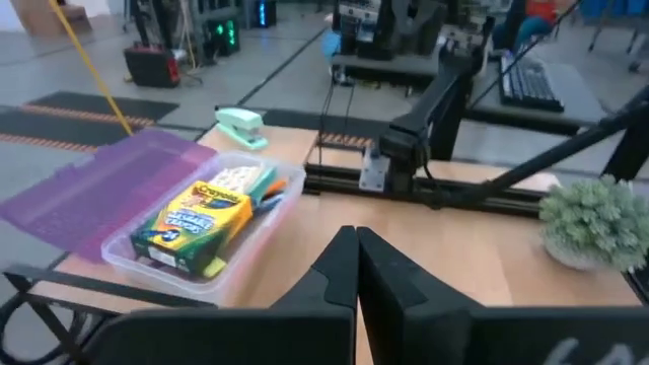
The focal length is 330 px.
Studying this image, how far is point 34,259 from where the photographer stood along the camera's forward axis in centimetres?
159.6

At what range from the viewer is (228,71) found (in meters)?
4.059

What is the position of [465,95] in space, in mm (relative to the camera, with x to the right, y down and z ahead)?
(397, -256, 934)

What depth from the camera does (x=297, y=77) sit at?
3.849m

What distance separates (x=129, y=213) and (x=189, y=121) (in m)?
2.739

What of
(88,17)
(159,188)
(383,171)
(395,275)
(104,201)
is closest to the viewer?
(395,275)

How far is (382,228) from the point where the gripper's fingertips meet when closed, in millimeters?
506

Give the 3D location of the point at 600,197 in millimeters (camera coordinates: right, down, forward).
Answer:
(395, 17, 468)

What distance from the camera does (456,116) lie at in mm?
971

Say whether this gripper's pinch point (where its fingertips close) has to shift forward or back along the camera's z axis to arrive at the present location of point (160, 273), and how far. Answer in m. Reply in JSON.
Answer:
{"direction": "forward", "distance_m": 0.173}

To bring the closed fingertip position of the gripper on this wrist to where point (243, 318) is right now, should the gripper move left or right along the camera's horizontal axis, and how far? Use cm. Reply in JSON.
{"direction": "left", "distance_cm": 1.9}

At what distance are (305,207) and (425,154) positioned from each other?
0.823ft

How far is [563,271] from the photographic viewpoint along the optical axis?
1.724ft

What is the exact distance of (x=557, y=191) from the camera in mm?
518

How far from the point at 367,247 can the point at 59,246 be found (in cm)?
38.0

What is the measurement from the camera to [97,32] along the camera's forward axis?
516.6 centimetres

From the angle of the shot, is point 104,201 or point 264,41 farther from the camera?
point 264,41

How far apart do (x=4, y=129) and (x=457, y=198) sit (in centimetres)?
361.3

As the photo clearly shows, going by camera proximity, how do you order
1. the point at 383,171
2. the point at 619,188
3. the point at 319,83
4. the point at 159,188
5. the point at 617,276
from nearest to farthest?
the point at 159,188 → the point at 619,188 → the point at 617,276 → the point at 383,171 → the point at 319,83

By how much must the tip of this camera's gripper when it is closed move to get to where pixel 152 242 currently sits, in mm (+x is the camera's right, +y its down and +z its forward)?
(-169, 33, 188)

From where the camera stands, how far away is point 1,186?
6.798 ft

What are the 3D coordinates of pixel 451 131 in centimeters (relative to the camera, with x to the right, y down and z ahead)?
(38.1, -16.6, 100.1)

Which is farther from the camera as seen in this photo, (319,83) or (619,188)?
(319,83)

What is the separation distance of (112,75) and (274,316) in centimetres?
476.9

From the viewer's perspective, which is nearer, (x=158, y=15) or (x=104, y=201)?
(x=104, y=201)

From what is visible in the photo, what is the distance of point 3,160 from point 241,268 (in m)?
2.999

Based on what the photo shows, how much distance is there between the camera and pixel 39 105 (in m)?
3.092
